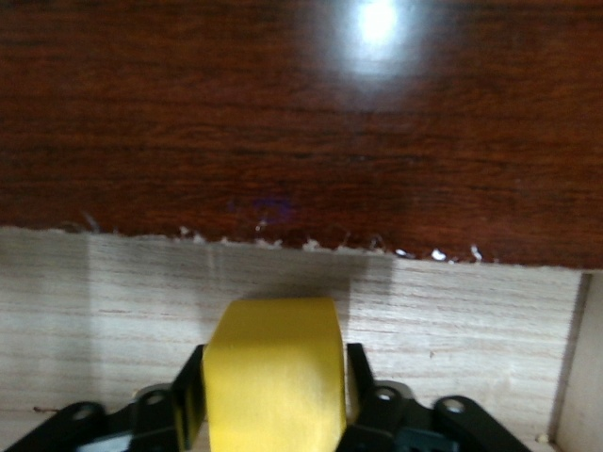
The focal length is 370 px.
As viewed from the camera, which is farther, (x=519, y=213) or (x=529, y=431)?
(x=529, y=431)

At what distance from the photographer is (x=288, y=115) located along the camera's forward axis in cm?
7.6

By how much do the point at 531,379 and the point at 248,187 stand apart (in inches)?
7.20

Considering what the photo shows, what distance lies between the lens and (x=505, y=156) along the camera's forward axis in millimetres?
77

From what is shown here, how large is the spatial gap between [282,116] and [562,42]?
0.195 ft

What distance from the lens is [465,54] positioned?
74 mm

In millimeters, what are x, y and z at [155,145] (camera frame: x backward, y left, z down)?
(-77, 31, -17)

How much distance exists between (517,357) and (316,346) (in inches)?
4.58

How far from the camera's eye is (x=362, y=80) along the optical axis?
75 millimetres

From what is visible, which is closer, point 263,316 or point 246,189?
point 246,189

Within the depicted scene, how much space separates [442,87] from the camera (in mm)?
75

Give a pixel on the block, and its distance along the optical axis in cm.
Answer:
(273, 377), 12.5 cm

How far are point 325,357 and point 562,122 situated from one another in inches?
3.75

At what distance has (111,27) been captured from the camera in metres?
0.074

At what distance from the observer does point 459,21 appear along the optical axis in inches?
2.90

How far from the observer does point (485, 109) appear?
7.6 centimetres

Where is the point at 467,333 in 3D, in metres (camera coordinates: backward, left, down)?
(-0.176, -0.080, 0.052)

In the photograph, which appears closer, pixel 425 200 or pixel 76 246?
pixel 425 200
